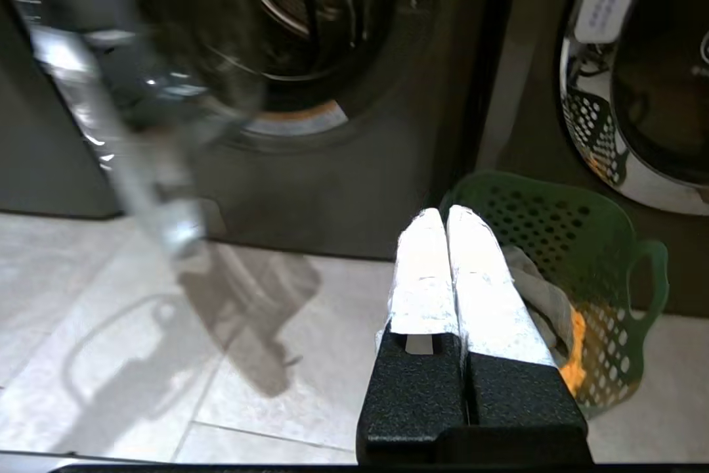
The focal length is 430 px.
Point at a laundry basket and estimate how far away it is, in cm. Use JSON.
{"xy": [567, 225], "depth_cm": 75.1}
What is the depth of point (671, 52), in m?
0.531
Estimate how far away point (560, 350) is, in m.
0.659
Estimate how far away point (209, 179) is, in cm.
83.0
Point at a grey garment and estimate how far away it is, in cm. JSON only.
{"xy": [547, 297], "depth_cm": 67.6}
